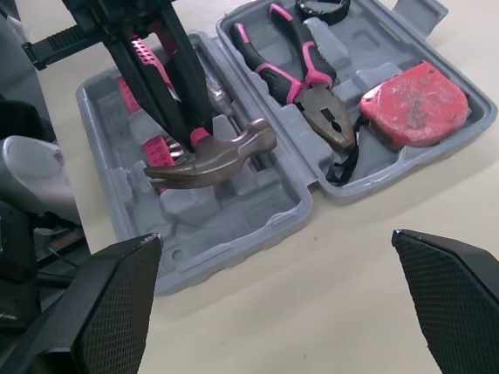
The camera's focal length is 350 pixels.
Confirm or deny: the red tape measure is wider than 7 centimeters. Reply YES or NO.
NO.
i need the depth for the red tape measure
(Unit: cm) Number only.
22.1
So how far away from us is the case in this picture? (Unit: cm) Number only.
21.8
